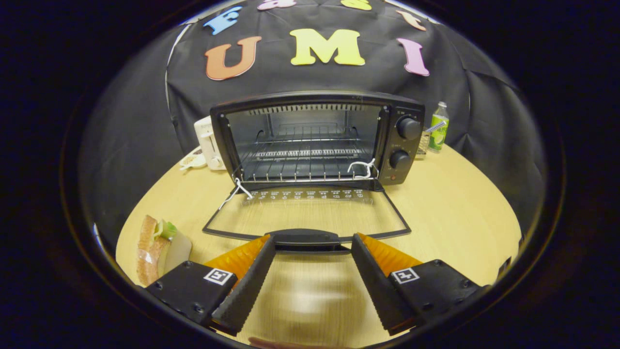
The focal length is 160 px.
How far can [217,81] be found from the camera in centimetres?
50.3

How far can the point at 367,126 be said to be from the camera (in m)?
0.24

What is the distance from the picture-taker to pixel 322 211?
0.23 metres

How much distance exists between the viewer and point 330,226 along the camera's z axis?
20.9cm

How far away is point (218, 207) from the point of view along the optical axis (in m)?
0.24

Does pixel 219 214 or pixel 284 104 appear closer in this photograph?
pixel 284 104

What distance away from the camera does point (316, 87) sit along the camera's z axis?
59.9 centimetres

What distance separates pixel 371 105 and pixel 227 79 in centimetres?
74.2

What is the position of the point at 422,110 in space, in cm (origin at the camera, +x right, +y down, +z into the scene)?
(15.2, -10.8, 16.0)

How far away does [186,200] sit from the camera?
242 millimetres

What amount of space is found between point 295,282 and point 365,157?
0.806 feet

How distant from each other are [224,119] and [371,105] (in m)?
0.20

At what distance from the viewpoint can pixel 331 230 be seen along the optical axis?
203 millimetres

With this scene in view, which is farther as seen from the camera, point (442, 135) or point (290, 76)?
point (290, 76)

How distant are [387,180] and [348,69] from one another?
65.5cm

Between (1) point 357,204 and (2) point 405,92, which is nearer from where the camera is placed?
(1) point 357,204

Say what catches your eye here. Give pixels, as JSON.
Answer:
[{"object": "door handle", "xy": [306, 239]}, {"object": "sandwich", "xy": [157, 246]}]

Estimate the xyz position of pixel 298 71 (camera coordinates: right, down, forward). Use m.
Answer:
(-0.075, -0.557, 0.547)
